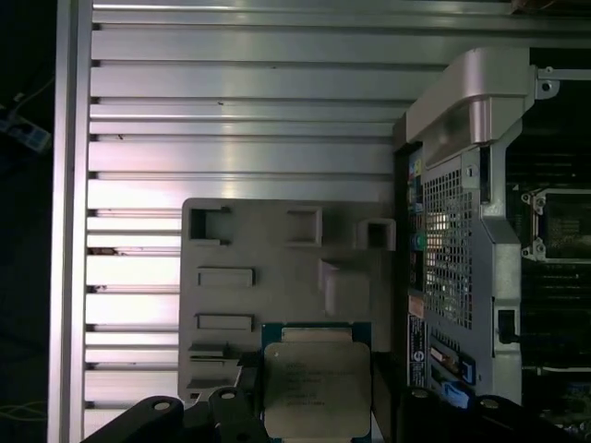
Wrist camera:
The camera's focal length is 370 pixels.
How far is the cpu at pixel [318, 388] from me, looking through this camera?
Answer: 14.1 centimeters
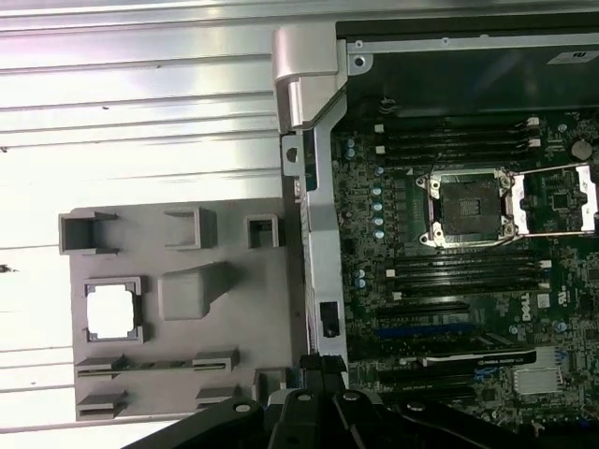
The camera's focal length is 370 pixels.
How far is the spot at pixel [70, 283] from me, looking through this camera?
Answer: 36.3 centimeters
